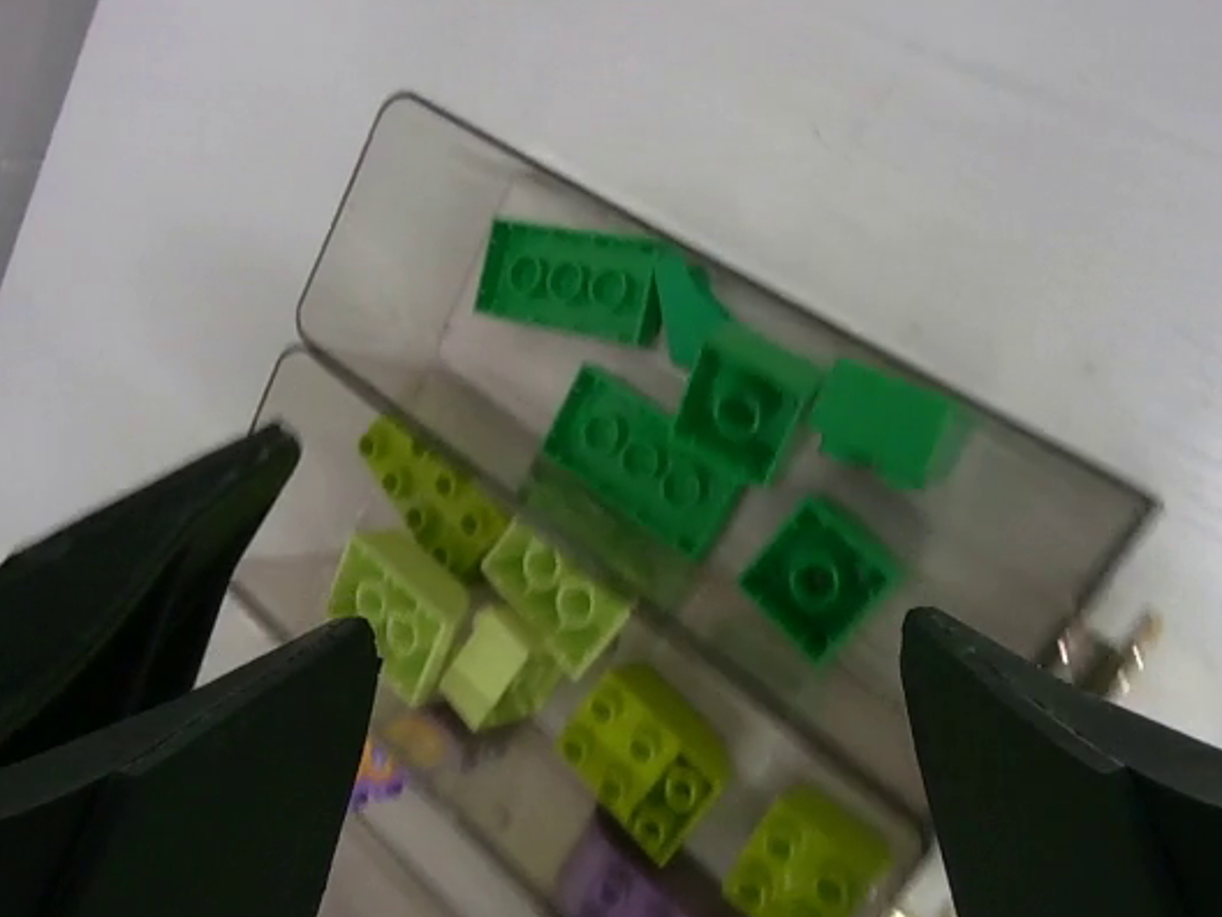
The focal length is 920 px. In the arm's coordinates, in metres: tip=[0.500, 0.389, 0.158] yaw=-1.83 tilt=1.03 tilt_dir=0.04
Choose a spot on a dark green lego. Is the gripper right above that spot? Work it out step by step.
Dark green lego: at (827, 570)
Spot straight below the gripper: (818, 617)
Gap right in the picture: about 0.003 m
Gap up in the picture: about 0.012 m
Picture right, in the arm's axes = (cos(yaw), sin(yaw)) = (cos(-1.83), sin(-1.83)) = (-0.256, -0.967)
Picture up, in the arm's axes = (-sin(yaw), cos(yaw)) = (0.967, -0.256)
Move = gap right * picture right + gap up * picture up = 0.003 * (-0.256, -0.967) + 0.012 * (0.967, -0.256) = (0.011, -0.006) m
Goal = tip + move = (0.500, 0.389) + (0.011, -0.006) = (0.511, 0.383) m
Distance to move = sqrt(0.011^2 + (-0.006)^2) = 0.013 m
Lined up (within 0.02 m)? 0.013 < 0.02, so yes
